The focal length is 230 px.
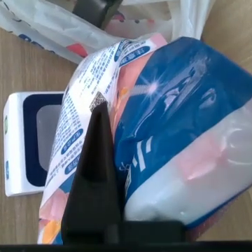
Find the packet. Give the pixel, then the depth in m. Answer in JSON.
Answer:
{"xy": [185, 133], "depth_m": 0.066}

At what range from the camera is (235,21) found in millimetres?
388

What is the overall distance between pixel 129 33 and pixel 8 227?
289 mm

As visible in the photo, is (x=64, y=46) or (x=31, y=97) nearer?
(x=31, y=97)

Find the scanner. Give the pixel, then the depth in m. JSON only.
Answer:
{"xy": [27, 151], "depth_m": 0.177}

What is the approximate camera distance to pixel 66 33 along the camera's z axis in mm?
236

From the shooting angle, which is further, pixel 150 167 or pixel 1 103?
pixel 1 103

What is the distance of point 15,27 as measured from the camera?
24.4cm

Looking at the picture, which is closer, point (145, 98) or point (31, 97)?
point (145, 98)

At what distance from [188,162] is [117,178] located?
2.7 centimetres

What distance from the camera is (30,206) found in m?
0.216

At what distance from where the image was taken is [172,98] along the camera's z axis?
2.76 inches

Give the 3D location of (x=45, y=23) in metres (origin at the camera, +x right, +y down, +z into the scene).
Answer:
(-0.083, -0.106, 0.224)

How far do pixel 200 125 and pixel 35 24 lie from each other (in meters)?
0.231

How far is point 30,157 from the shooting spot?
177 millimetres

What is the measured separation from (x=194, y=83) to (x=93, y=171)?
0.148ft

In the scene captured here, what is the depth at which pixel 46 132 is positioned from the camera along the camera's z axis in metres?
0.188

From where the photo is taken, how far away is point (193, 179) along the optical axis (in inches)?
2.51

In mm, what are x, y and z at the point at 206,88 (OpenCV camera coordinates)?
(21, -10, 65)
